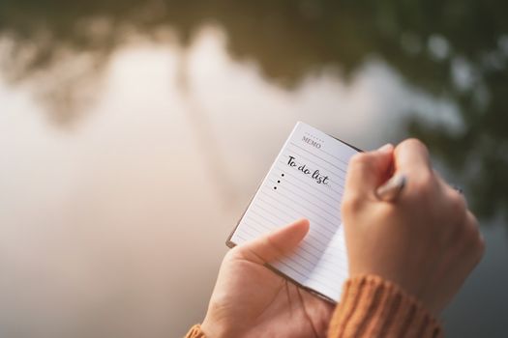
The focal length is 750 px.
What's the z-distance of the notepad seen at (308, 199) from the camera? Depth: 56.7 centimeters.
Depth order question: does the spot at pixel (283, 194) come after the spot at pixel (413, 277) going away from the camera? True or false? true
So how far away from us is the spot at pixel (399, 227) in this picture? Estimated at 47.4 centimeters.
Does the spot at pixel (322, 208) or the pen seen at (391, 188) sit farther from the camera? The spot at pixel (322, 208), it's more distant.
